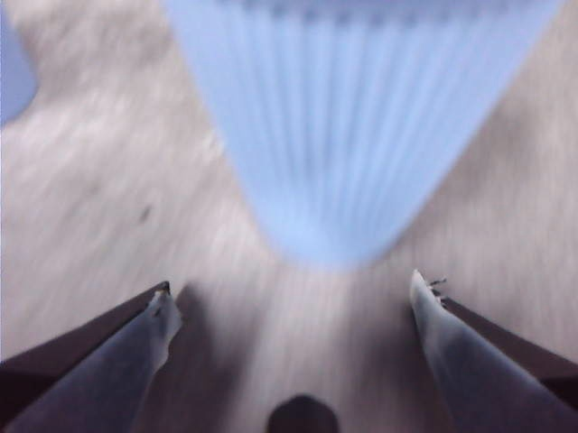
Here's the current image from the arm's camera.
**does the gripper need to shift right to line up with the cup at 360,116**
Yes.

**Should the gripper go up or down in the onboard camera view so it's aimed squarely at the cup at 360,116?**
Up.

**Tell me the distance from the camera to the cup at 360,116. Give it in centimetres. Round it.**
Around 7 centimeters.

